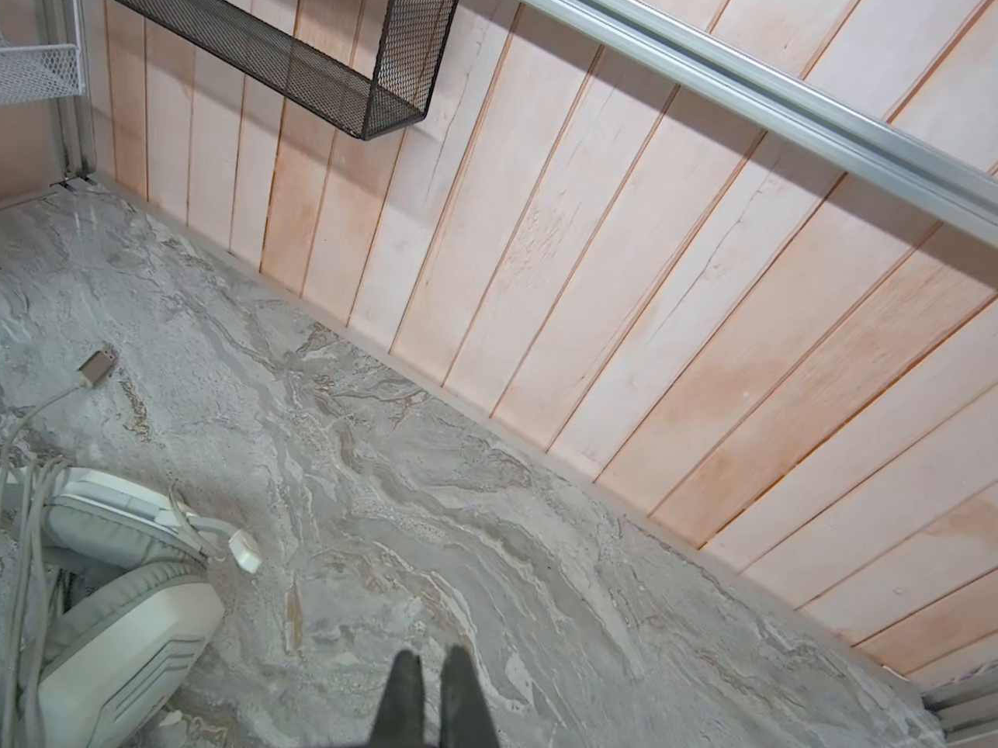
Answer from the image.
From where the picture was taken, the white headphones located at x=125, y=645 is about 10 in away.
